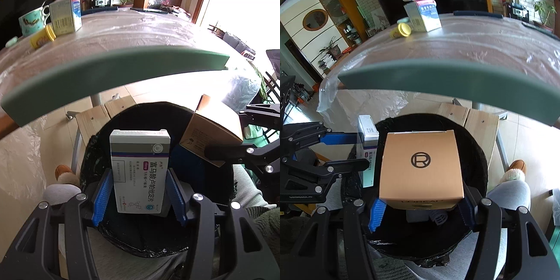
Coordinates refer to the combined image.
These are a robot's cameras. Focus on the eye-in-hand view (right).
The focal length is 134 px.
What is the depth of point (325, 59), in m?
1.513
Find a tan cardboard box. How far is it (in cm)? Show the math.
Pixel: (421, 168)
Endpoints: (380, 172), (460, 169)
Apparent size = √((460 − 380)² + (172 − 169)²) = 80 px
Physical size ≈ 6.0 cm
Distance = focal length × physical size / apparent size = 134 × 6.0 / 80 = 10.1 cm
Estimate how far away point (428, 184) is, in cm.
9.2
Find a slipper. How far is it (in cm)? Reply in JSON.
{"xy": [516, 169], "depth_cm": 54.9}
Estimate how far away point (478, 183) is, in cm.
15.9
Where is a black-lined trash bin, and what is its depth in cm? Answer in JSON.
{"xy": [474, 150], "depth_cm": 17.3}
